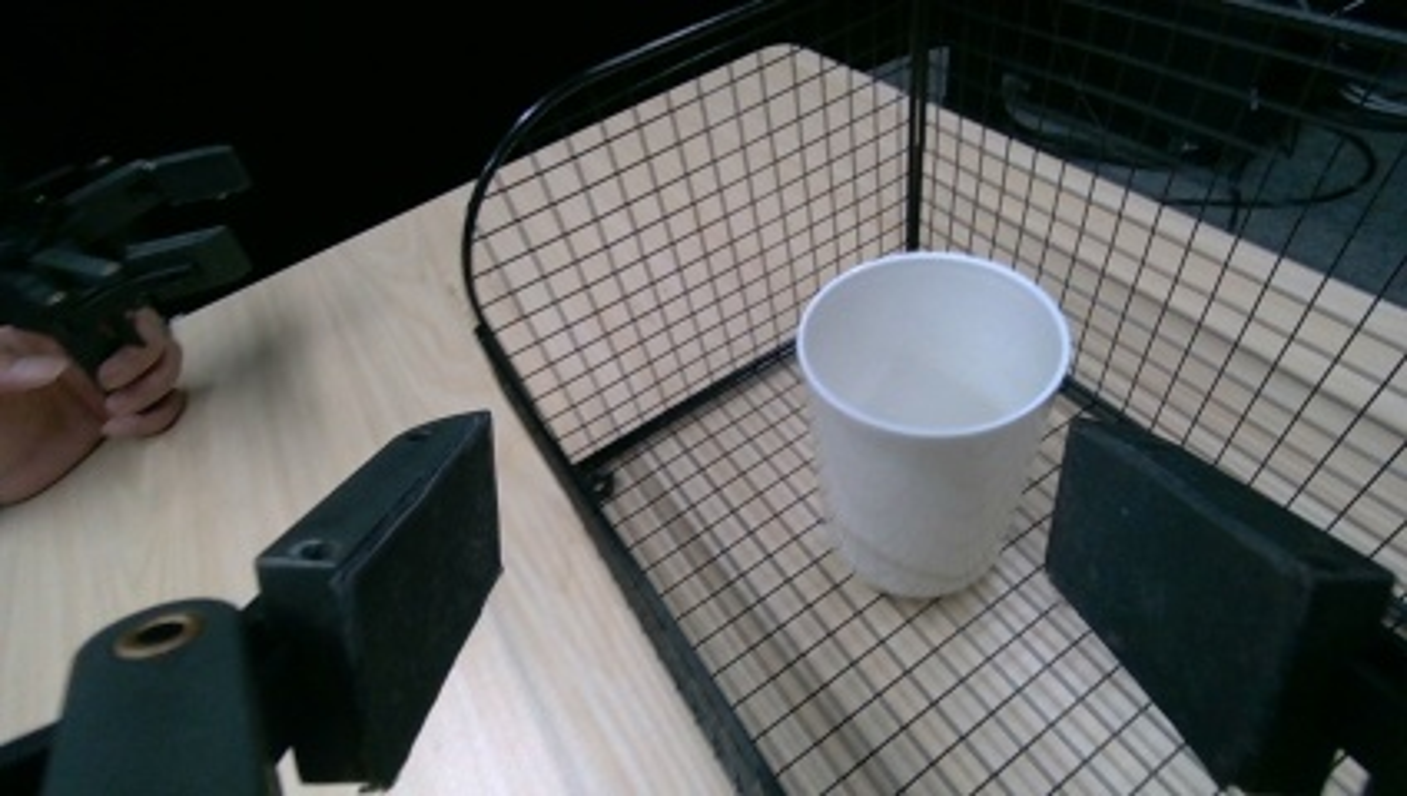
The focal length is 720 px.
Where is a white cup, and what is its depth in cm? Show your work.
Location: (934, 333)
Endpoints: (853, 570), (965, 258)
Size in pixels = sqrt((965 - 853)^2 + (570 - 258)^2) = 331 px
True size: about 11.2 cm
Distance from the camera = focal length * true size / size in pixels = 720 * 11.2 / 331 = 24.4 cm
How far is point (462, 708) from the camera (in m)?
0.27
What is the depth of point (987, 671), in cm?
24.3
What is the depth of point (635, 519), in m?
0.31
